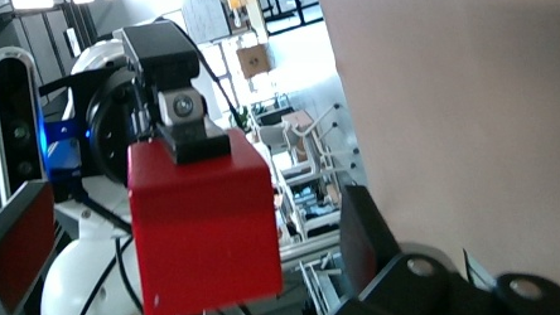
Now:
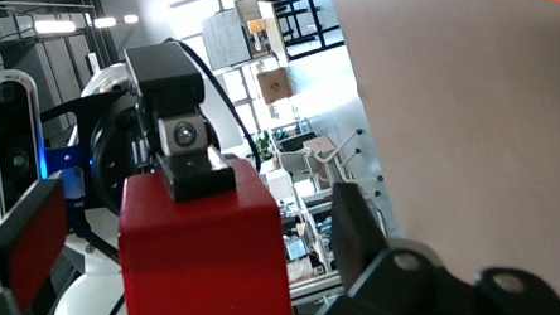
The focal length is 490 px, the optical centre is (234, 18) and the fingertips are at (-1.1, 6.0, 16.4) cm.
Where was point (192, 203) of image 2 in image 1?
[192, 165]
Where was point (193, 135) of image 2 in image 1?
[190, 106]
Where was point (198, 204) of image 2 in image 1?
[198, 166]
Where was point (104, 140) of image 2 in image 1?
[101, 113]
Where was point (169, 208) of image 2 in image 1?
[172, 170]
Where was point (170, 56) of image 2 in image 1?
[167, 34]
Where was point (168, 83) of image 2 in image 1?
[166, 60]
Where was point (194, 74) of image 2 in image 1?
[190, 52]
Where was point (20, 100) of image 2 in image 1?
[20, 76]
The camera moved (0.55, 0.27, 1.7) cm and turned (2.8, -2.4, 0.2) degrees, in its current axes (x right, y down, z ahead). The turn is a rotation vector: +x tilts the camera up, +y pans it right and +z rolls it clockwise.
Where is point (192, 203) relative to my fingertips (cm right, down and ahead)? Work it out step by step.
In image 1: (192, 165)
Lens distortion: small
Corrected for the turn = (192, 165) rotated by (-2.8, 2.4, -0.2) degrees = (213, 191)
Shift in x = 213 - 192 = 21 px
Pixels from centre = 213 - 234 = -21 px
Depth = (focal length * move right - pixels from centre * move ahead) / shift = (490 * 0.55 - (-21) * 1.7) / 21 = (269.5 - (-35.7)) / 21 = 305.2 / 21 = 14.5 cm
Right of the camera = (x - centre x) * depth / focal length = (192 - 234) * 14.5 / 490 = -1.2 cm
Down from the camera = (y - centre y) * depth / focal length = (203 - 18) * 14.5 / 490 = 5.5 cm
From the fingertips = (right, down, depth) - fingertips = (-1.2, 5.5, 14.5) - (-1.1, 6.0, 16.4) = (-0.1, -0.5, -1.9) cm
Would the fingertips close on that exact spot? yes
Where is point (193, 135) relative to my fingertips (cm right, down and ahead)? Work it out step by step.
In image 1: (190, 106)
Lens distortion: small
Corrected for the turn = (190, 106) rotated by (-2.8, 2.4, -0.2) degrees = (211, 131)
Shift in x = 211 - 193 = 18 px
Pixels from centre = 211 - 234 = -23 px
Depth = (focal length * move right - pixels from centre * move ahead) / shift = (490 * 0.55 - (-23) * 1.7) / 18 = (269.5 - (-39.1)) / 18 = 308.6 / 18 = 17.1 cm
Right of the camera = (x - centre x) * depth / focal length = (193 - 234) * 17.1 / 490 = -1.4 cm
Down from the camera = (y - centre y) * depth / focal length = (135 - 18) * 17.1 / 490 = 4.1 cm
From the fingertips = (right, down, depth) - fingertips = (-1.4, 4.1, 17.1) - (-1.1, 6.0, 16.4) = (-0.3, -1.9, 0.7) cm
Would the fingertips close on that exact spot? maybe
